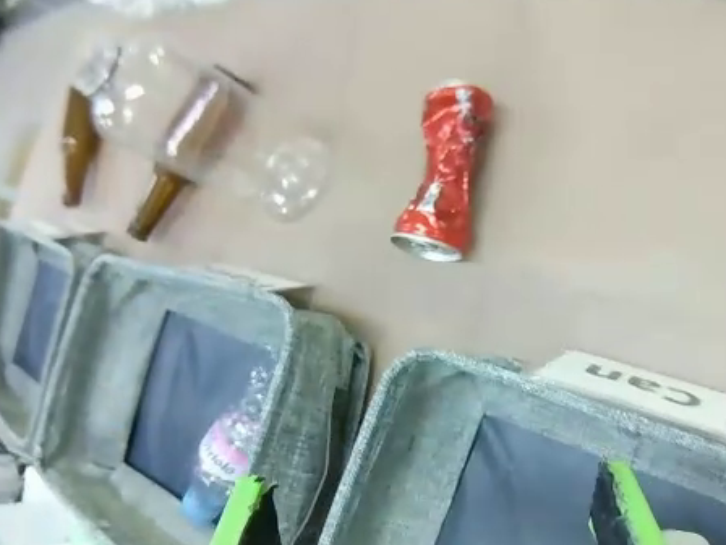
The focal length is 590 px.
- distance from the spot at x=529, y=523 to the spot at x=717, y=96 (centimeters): 32.2
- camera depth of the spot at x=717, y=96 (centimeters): 35.0
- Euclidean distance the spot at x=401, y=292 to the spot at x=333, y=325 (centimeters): 6.1
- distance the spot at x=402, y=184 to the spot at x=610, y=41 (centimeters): 20.1
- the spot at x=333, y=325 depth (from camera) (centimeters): 41.9
